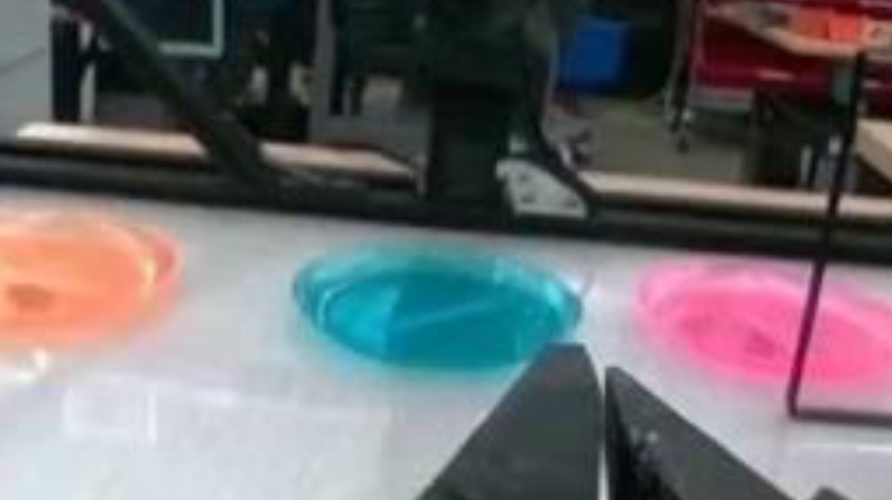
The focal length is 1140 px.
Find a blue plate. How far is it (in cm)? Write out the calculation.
Location: (432, 309)
Edges: (302, 309), (578, 309)
Size in pixels = 578 − 302 = 276 px
Physical size ≈ 14.8 cm
Distance from the camera = focal length × physical size / size in pixels = 1140 × 14.8 / 276 = 61.1 cm
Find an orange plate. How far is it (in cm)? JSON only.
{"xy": [19, 274], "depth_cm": 59.3}
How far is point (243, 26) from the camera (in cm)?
273.2
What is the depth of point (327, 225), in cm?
72.6
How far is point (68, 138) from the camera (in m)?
0.812
